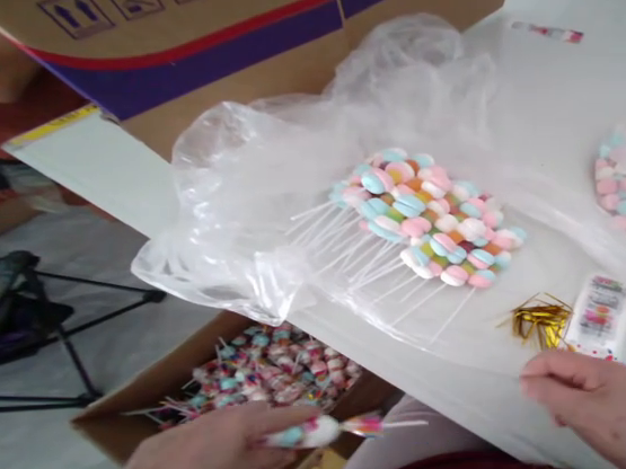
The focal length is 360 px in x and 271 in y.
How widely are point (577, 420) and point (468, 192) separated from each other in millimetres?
279

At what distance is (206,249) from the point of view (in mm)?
398

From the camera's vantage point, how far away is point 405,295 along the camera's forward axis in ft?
1.200

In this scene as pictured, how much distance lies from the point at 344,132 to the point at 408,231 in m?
0.183

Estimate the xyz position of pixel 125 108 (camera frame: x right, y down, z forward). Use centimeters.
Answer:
(-15.0, -14.7, 42.8)

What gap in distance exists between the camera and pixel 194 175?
0.433 metres

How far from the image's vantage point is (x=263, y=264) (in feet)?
1.151

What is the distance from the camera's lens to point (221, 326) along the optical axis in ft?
2.519

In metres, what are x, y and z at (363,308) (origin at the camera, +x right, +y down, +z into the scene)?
(0.048, 0.099, 0.374)

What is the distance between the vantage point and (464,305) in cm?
34.4

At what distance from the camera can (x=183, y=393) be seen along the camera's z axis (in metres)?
0.781

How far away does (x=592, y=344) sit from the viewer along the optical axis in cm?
27.5

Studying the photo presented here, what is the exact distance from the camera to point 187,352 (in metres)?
0.733

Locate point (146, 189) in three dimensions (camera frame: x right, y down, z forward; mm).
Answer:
(-167, -64, 519)
